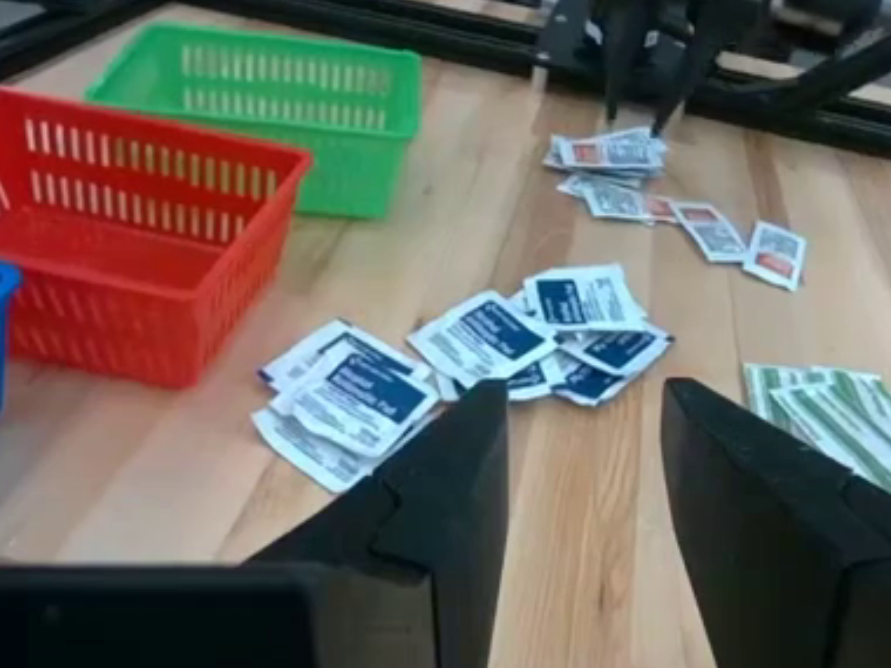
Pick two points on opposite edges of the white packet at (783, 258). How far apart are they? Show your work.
Physical span ≈ 3.2 cm
Edge pixels: (750, 247), (804, 265)
Span in the image = √((804 − 750)² + (265 − 247)²) = 57 px
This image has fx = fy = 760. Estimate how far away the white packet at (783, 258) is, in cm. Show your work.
Depth = focal length × physical span / span in the image = 760 × 3.2 / 57 = 42.7 cm
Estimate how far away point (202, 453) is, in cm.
26.7
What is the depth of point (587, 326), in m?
0.350
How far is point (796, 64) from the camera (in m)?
0.697
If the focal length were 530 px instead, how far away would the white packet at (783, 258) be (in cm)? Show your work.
Depth = focal length × physical span / span in the image = 530 × 3.2 / 57 = 29.8 cm
